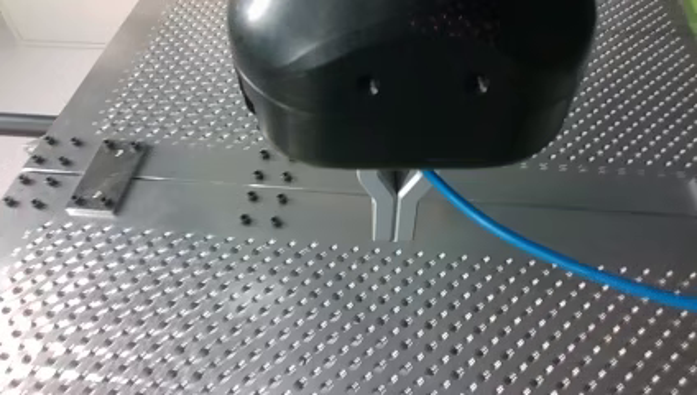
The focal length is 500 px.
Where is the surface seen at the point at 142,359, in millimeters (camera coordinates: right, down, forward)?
(-169, 117, 399)

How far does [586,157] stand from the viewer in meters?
0.535

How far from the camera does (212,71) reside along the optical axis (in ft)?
2.089

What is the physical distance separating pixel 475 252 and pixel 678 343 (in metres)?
0.173

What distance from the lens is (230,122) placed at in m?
0.576

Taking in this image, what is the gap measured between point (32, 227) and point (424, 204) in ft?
1.253

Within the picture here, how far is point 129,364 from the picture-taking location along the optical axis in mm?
397

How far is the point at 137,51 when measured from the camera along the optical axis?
0.666 metres

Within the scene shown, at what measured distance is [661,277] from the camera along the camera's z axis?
441mm

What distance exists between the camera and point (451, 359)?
39.6 centimetres

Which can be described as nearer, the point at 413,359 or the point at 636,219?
the point at 413,359

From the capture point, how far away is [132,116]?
1.918 feet

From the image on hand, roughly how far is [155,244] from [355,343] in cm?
21.4

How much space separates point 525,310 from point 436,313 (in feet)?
0.250

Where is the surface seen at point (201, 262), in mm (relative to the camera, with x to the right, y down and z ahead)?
(-139, 45, 455)

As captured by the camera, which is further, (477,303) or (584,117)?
(584,117)

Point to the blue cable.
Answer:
(526, 247)
